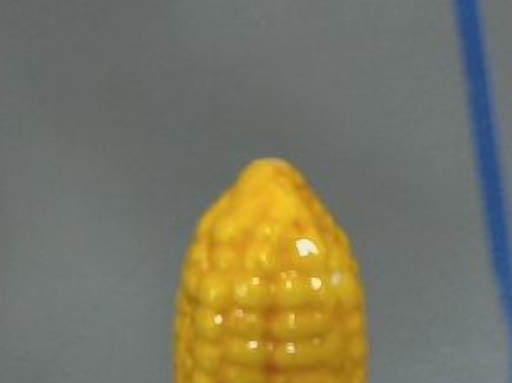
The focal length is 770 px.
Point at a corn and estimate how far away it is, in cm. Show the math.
Position in the image: (268, 328)
Endpoints: (176, 323), (363, 323)
Size in the image = 363 - 176 = 187 px
Physical size ~ 3.4 cm
Distance = focal length * physical size / size in the image = 770 * 3.4 / 187 = 14.0 cm
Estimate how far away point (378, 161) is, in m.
0.335
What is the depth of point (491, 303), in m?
0.346
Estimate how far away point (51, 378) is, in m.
0.363
